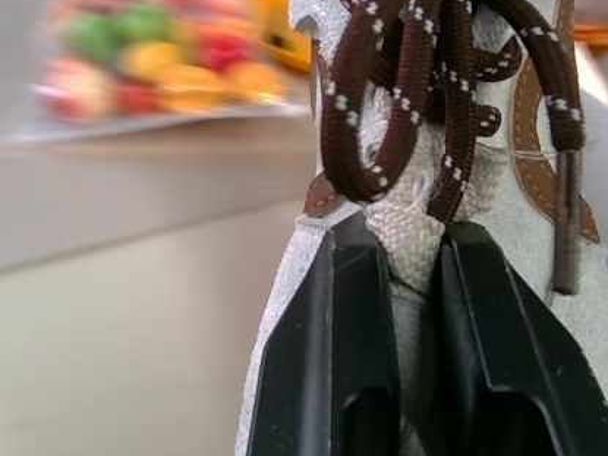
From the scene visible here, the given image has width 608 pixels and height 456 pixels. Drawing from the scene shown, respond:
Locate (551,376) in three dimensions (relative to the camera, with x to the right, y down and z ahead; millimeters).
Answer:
(27, 16, 61)

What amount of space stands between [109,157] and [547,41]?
0.27 metres

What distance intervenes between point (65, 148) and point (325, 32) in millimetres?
260

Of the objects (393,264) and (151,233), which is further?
(151,233)

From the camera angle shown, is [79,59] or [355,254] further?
[79,59]

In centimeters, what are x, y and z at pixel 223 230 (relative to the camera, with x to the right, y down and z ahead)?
(-4.0, 0.1, 29.2)

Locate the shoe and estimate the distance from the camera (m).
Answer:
(599, 348), 0.110 m

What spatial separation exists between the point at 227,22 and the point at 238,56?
3.1 centimetres

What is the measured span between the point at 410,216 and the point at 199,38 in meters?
0.30

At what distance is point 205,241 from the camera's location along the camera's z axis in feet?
0.93

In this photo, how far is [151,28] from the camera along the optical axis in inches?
13.57

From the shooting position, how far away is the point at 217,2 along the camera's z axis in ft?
1.22

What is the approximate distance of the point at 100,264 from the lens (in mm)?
262

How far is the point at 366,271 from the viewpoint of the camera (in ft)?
0.24

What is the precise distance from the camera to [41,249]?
0.864 feet

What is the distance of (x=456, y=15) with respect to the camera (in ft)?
0.28

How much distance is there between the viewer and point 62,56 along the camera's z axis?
0.34 meters

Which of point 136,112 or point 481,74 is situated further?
point 136,112
